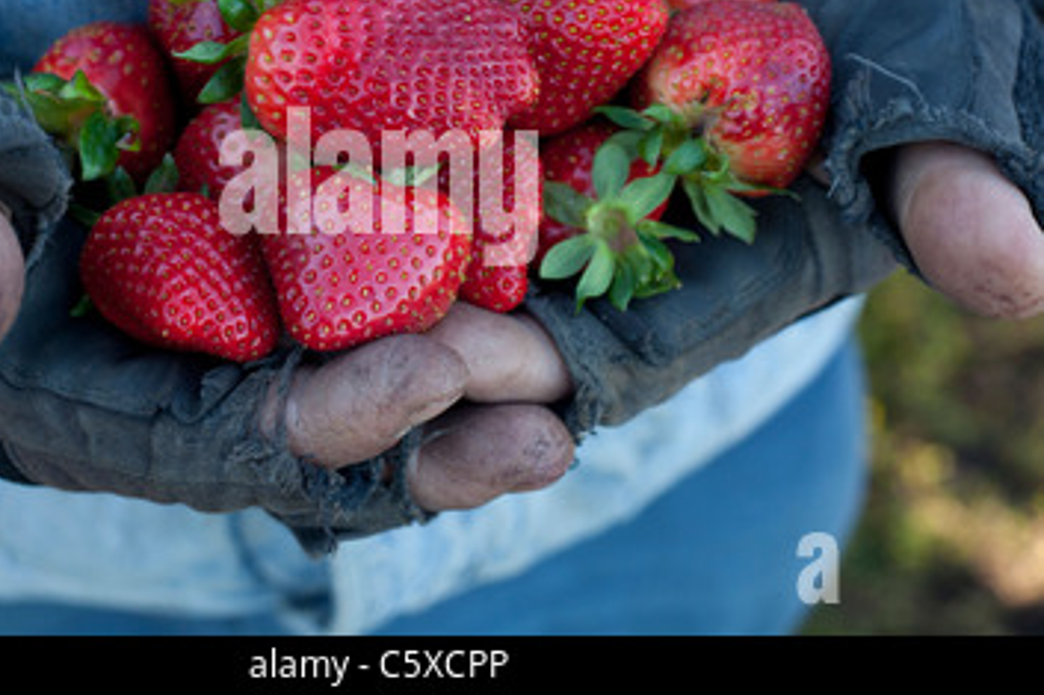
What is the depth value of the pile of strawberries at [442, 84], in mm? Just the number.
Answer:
342
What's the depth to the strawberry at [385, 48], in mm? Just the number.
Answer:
339
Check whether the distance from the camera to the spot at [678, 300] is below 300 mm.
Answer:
no
